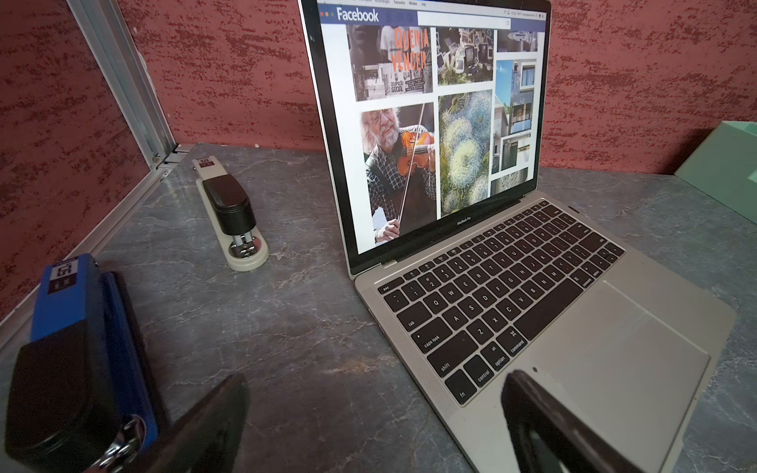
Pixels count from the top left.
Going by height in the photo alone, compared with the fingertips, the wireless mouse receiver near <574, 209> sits higher.
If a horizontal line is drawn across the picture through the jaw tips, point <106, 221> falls above it.
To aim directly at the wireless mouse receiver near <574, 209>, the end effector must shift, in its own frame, down.
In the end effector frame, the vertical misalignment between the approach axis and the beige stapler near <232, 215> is 5 millimetres up.
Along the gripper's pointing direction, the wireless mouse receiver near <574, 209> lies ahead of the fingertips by 266 millimetres.
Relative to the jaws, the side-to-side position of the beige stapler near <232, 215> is 115 millimetres to the left.
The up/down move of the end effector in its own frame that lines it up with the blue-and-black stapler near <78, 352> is 21 millimetres down.
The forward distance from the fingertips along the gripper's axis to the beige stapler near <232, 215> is 134 millimetres.
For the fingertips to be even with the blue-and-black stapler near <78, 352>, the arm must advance 31 millimetres.
